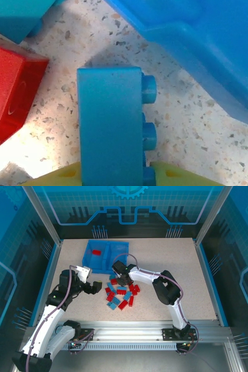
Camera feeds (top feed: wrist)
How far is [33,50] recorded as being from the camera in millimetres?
97

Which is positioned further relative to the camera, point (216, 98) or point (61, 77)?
point (61, 77)

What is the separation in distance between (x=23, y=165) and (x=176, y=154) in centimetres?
6.8

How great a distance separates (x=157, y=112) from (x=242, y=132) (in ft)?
0.135

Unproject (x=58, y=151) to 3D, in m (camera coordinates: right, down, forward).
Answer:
(-0.029, 0.026, 0.105)

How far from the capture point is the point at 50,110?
10.2 centimetres

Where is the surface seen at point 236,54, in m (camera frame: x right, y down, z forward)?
(0.022, -0.008, 0.048)

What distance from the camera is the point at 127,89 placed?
70 mm

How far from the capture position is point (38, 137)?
10.3 cm

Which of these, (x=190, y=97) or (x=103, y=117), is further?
(x=190, y=97)

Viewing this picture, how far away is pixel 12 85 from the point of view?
0.069 meters

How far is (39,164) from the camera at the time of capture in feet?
0.343

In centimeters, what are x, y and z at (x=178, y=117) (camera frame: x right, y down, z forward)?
(2.4, 1.1, 10.8)

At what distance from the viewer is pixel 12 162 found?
0.338ft

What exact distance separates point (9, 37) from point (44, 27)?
0.058ft

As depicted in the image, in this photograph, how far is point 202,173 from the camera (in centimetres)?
11.3

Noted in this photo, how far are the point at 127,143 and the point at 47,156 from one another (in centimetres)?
4.9

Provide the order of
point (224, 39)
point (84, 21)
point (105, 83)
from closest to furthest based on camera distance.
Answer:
point (224, 39), point (105, 83), point (84, 21)

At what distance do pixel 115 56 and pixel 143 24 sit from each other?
0.104ft

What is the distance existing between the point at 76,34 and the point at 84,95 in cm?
3.9

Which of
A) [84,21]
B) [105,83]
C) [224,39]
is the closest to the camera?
[224,39]

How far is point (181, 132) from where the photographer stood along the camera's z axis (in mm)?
109
